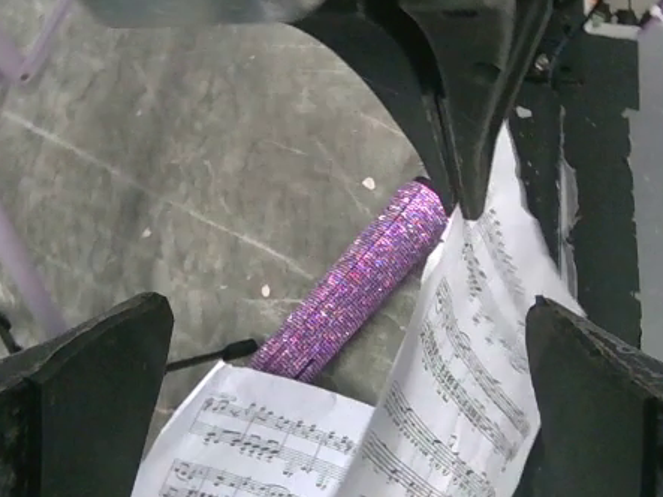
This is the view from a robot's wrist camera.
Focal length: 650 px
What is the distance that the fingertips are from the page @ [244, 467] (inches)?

approx. 10.7 inches

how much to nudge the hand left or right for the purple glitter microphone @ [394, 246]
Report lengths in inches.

right by 0.7 inches

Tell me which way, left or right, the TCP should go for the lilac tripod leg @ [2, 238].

left

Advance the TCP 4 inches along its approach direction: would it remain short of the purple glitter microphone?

yes

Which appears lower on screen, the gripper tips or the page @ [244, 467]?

the page @ [244, 467]

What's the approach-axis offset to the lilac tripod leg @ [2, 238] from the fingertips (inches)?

approx. 5.3 inches

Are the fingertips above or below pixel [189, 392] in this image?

above

